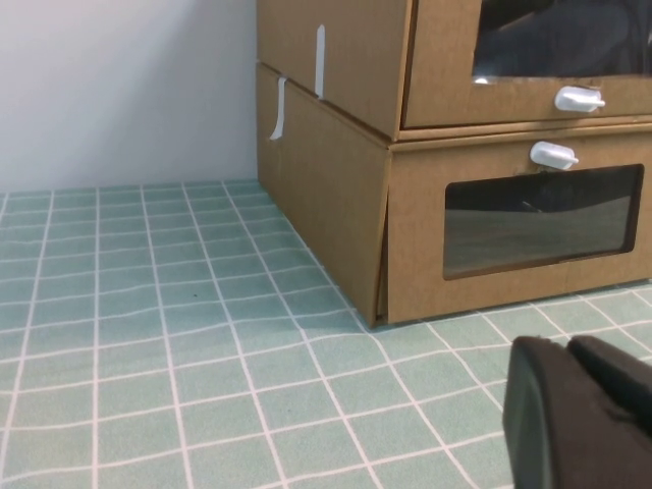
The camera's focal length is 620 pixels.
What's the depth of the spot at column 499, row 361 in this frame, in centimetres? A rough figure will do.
43
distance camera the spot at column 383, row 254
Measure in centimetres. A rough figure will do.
43
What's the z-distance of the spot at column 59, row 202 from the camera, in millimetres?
658
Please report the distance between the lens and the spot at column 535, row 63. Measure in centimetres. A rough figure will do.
42
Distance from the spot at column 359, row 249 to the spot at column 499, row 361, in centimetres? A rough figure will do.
13
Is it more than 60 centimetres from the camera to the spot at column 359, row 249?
No.
